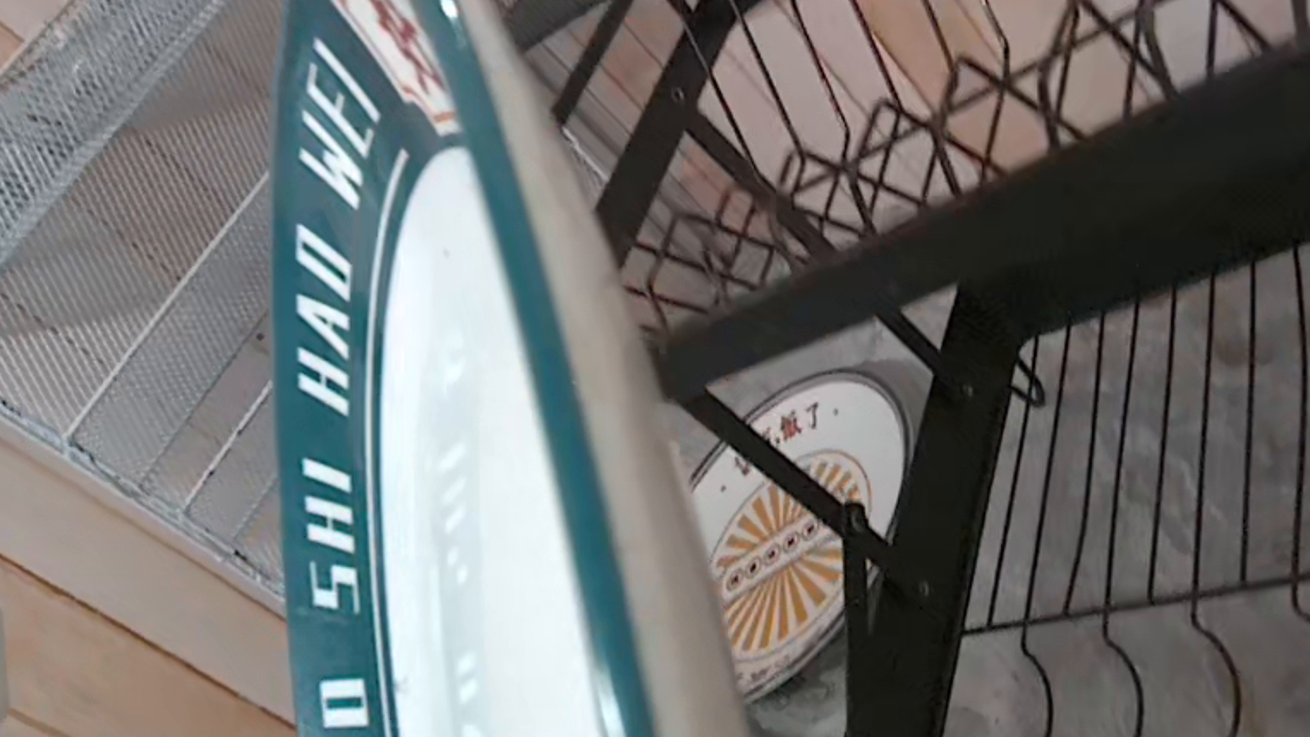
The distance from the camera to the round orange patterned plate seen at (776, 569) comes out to 62.5 cm.
